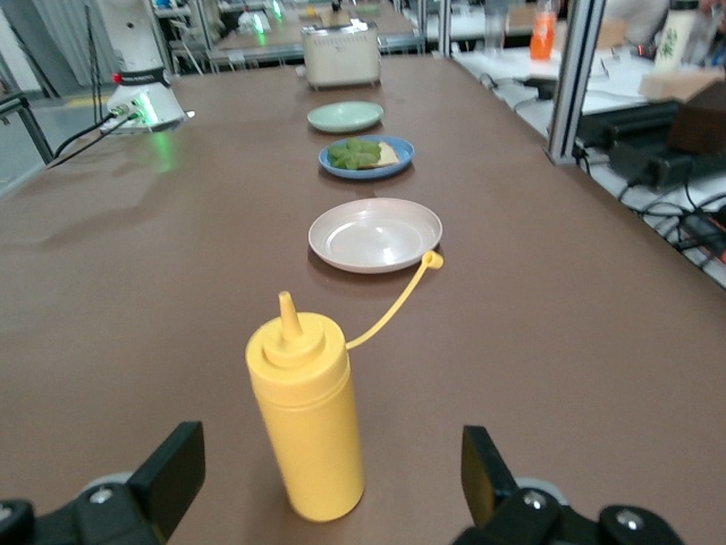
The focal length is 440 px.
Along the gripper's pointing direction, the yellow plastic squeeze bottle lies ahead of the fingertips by 0.085 meters.
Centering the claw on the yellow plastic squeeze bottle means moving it 0.026 meters to the left and 0.000 meters up.
